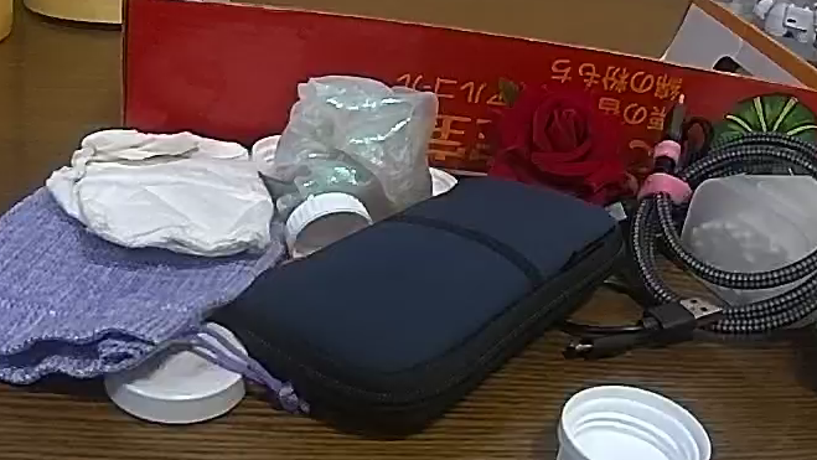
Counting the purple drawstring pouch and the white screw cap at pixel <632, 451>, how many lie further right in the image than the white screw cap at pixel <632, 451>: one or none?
none
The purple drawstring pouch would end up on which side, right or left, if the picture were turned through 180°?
right
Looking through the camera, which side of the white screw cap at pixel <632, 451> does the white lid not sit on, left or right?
right
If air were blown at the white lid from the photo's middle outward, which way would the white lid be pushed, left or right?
left
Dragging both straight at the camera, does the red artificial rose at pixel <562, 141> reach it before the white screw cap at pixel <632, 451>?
no
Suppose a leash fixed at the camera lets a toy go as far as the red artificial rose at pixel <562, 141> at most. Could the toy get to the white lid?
yes
